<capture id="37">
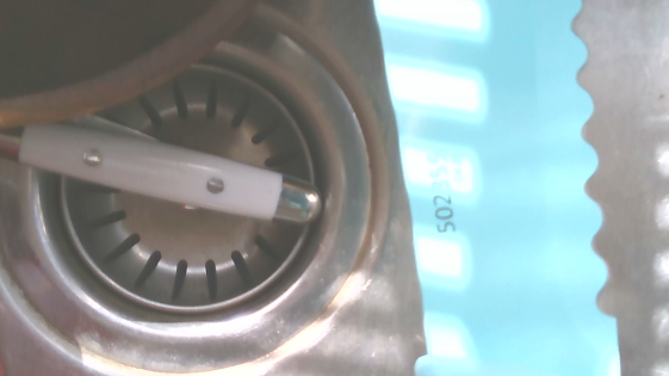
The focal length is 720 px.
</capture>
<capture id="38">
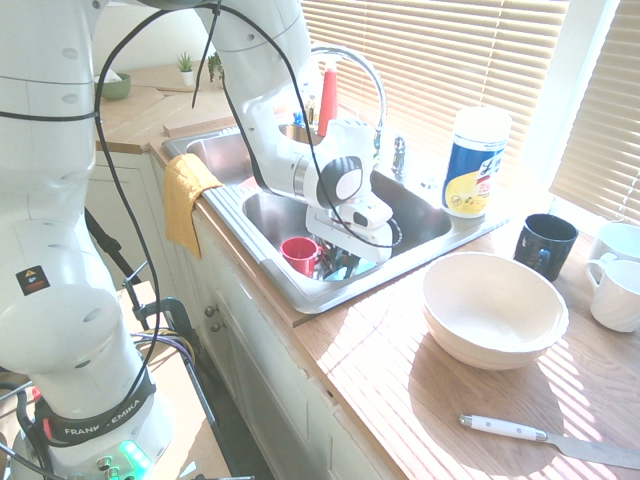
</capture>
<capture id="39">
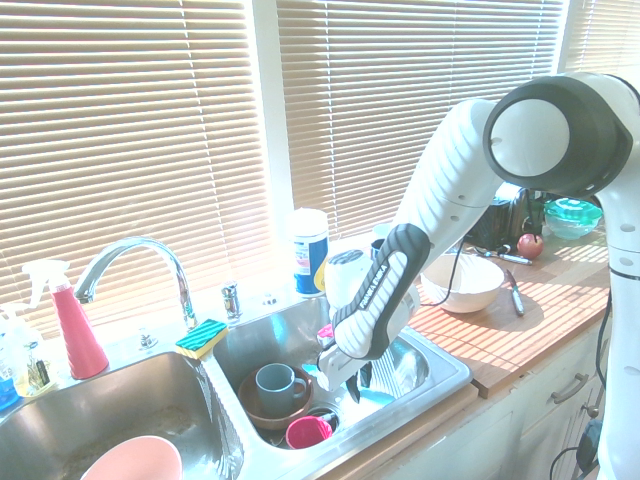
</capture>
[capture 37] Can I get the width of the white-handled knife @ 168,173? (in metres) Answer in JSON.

{"estimate_m": 0.017}

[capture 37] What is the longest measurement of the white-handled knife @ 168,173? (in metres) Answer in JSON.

{"estimate_m": 0.085}

